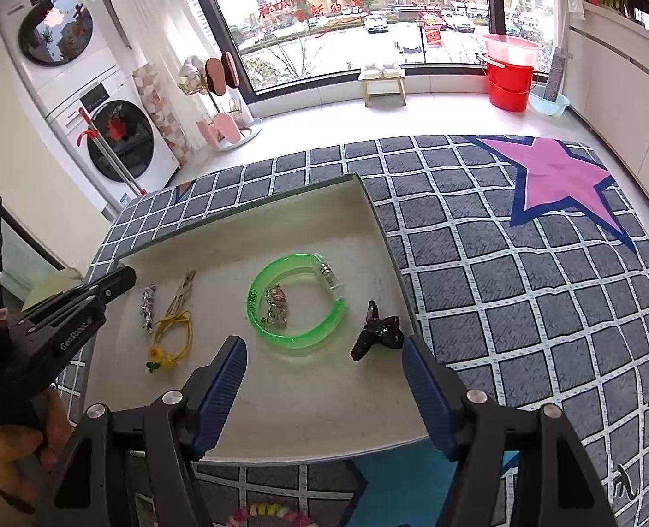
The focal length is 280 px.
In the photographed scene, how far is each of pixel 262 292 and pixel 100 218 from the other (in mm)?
1093

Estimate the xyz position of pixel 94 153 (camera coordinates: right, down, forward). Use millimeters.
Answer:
(-1154, -560, 994)

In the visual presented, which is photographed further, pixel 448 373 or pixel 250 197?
pixel 250 197

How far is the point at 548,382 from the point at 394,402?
110 millimetres

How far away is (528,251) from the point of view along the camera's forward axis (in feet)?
0.62

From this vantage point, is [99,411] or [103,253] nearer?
[99,411]

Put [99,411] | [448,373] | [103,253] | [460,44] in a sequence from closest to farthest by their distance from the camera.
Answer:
[99,411], [448,373], [103,253], [460,44]

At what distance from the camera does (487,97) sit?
1381 millimetres

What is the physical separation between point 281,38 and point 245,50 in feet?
0.86

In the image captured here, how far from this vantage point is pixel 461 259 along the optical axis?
0.676 feet

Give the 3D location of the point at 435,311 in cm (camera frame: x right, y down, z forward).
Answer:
(7.8, 3.4, 18.8)

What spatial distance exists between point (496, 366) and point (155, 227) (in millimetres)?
416

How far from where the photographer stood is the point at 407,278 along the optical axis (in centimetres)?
21.0

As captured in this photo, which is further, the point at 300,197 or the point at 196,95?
the point at 196,95

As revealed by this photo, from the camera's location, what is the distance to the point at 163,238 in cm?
26.8

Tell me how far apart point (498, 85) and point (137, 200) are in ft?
5.90

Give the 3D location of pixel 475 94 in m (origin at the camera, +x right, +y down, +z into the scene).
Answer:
(0.997, -1.123, 1.432)

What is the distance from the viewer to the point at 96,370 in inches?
7.84

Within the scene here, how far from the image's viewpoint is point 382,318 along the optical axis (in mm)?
193

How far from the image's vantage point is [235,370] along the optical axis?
0.10 metres

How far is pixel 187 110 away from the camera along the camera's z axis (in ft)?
4.94

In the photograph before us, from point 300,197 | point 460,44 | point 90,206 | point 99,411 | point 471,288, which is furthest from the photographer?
point 460,44

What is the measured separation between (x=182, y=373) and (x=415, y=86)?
1.92 metres
